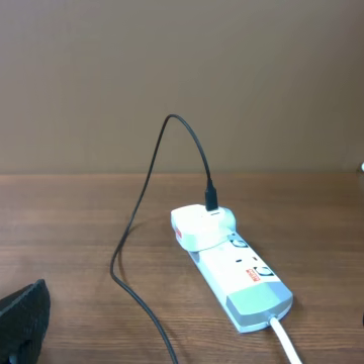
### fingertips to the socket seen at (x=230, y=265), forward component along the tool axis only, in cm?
21.5 cm.

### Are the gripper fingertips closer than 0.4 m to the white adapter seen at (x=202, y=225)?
Yes.

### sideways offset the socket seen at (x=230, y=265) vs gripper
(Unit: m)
Right by 0.025 m.

